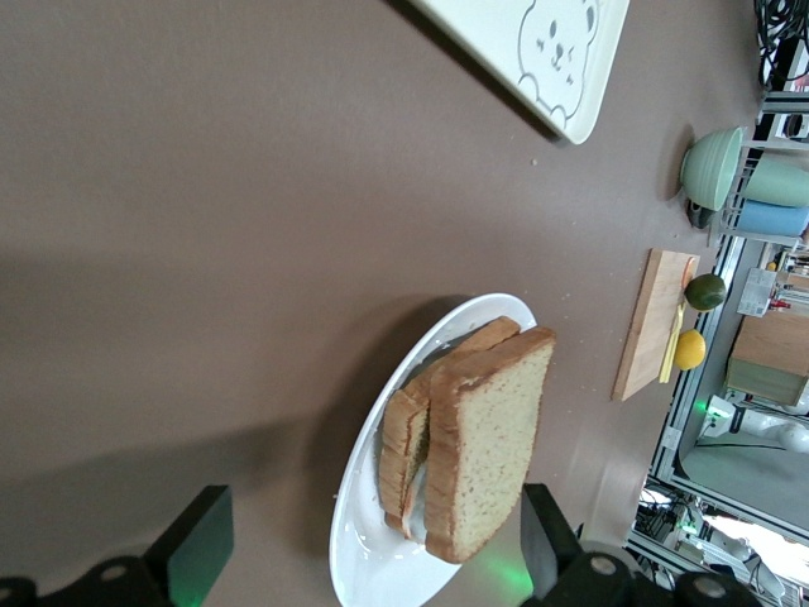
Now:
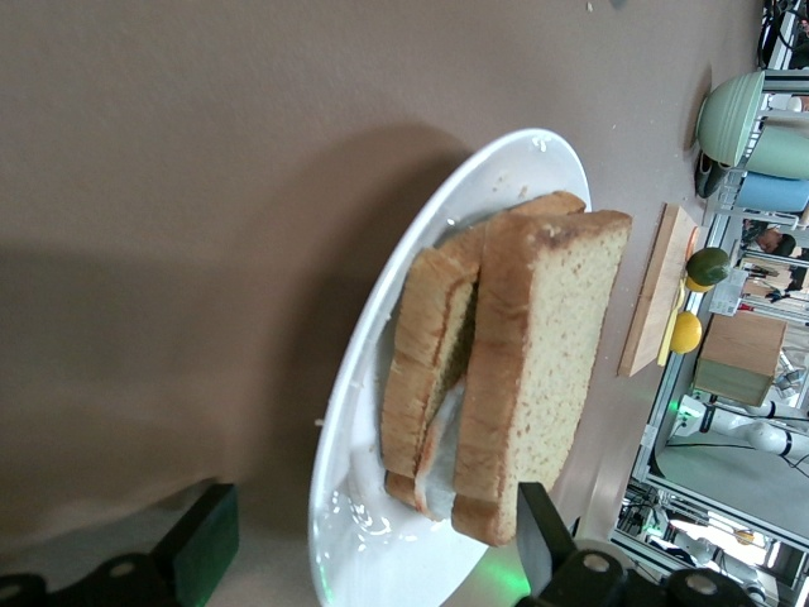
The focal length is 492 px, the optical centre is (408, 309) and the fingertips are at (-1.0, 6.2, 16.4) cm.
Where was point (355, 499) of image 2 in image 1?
[361, 532]
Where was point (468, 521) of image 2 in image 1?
[434, 548]
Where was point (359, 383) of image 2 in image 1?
[359, 470]
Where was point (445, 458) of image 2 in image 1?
[420, 506]
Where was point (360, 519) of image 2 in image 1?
[365, 544]
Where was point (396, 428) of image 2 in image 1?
[387, 487]
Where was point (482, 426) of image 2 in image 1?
[437, 492]
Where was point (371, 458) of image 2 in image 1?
[374, 504]
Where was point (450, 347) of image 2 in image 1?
[417, 442]
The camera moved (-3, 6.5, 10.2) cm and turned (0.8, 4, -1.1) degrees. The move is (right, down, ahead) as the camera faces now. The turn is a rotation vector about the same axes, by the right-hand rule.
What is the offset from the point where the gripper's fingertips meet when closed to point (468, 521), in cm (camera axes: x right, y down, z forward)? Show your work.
Match in image 1: (434, 548)
Lens distortion: small
Corrected for the turn = (434, 548) rotated by (-0.8, -4, 1.1) degrees = (395, 556)
Disparity in x = 395 − 468 = -73 px
Pixels from centre = 395 − 408 = -13 px
Depth = (focal length × move right − pixels from centre × move ahead) / disparity = (492 × (-3) − (-13) × 10.2) / (-73) = (-1476 − (-132.6)) / (-73) = -1343.4 / (-73) = 18.4 cm
Right of the camera = (x − centre x) × depth / focal length = (468 − 408) × 18.4 / 492 = 2.2 cm
Down from the camera = (y − centre y) × depth / focal length = (521 − 309) × 18.4 / 492 = 7.9 cm
Offset = (right, down, depth) − fingertips = (2.2, 7.9, 18.4) − (-1.0, 6.2, 16.4) = (3.2, 1.7, 2.0) cm
Between the fingers? no
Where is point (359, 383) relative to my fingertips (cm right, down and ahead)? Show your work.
Match in image 1: (359, 470)
Lens distortion: small
Corrected for the turn = (359, 470) rotated by (-0.8, -4, 1.1) degrees = (320, 478)
Disparity in y = 478 − 383 = 95 px
Pixels from centre = 478 − 309 = 169 px
Depth = (focal length × move down − pixels from centre × move ahead) / disparity = (492 × 6.5 − 169 × 10.2) / 95 = (3198 − 1723.8) / 95 = 1474.2 / 95 = 15.5 cm
Right of the camera = (x − centre x) × depth / focal length = (359 − 408) × 15.5 / 492 = -1.5 cm
Down from the camera = (y − centre y) × depth / focal length = (383 − 309) × 15.5 / 492 = 2.3 cm
Offset = (right, down, depth) − fingertips = (-1.5, 2.3, 15.5) − (-1.0, 6.2, 16.4) = (-0.5, -3.9, -0.9) cm
Between the fingers? no
